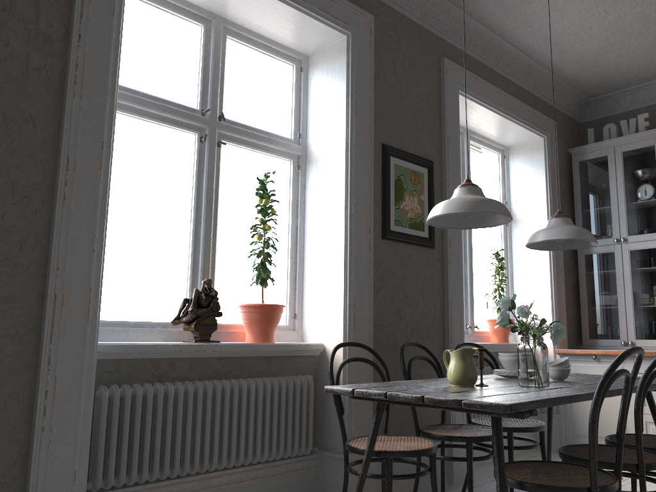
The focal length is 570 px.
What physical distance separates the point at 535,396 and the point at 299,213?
76.0 inches

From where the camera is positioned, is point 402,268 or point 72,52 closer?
point 72,52

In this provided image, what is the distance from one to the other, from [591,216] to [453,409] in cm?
373

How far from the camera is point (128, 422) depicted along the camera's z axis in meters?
2.42

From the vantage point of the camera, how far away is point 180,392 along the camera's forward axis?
2595mm

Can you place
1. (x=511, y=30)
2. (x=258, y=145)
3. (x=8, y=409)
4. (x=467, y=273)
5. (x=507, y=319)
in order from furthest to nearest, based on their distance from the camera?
1. (x=467, y=273)
2. (x=511, y=30)
3. (x=258, y=145)
4. (x=507, y=319)
5. (x=8, y=409)

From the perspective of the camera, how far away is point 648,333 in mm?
4797

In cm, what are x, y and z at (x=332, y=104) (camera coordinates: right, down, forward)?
(-13, -88, 350)

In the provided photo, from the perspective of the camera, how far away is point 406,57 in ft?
12.8

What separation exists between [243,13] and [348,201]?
1.23 metres

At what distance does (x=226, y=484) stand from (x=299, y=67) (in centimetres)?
253

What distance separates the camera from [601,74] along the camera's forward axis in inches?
202

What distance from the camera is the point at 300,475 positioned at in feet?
10.2

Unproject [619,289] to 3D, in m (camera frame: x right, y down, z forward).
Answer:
(2.35, 0.39, 5.00)

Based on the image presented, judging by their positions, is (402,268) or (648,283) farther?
(648,283)

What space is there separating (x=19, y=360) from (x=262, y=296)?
1.31 meters

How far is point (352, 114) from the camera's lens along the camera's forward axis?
134 inches

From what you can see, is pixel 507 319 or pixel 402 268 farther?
pixel 402 268

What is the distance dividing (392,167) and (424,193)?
35 centimetres

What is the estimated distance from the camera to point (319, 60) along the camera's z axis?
144 inches

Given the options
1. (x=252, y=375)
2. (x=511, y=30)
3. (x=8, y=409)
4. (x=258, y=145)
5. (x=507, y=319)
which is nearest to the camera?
(x=8, y=409)

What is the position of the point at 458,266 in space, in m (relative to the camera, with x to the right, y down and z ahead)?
(0.75, 0.15, 4.00)

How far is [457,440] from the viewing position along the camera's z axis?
9.47ft
